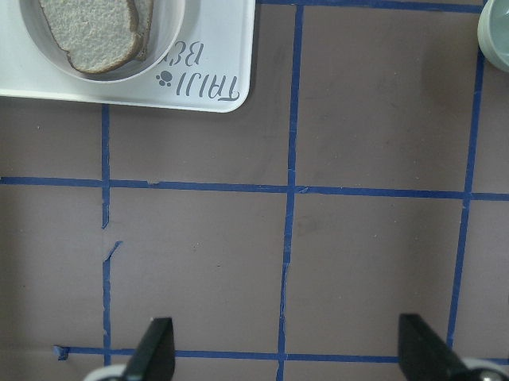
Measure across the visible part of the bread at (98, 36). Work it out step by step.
True size ≈ 10.4 cm
Edges: (53, 36), (140, 36)
Size in pixels = 140 - 53 = 87 px
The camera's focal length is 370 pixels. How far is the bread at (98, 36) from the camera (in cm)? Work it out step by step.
Depth = focal length * true size / size in pixels = 370 * 10.4 / 87 = 44.2 cm
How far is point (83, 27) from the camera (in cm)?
43.0
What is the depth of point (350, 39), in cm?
47.0
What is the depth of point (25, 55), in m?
0.468
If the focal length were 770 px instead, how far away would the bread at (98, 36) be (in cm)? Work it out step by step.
Depth = focal length * true size / size in pixels = 770 * 10.4 / 87 = 92.0 cm
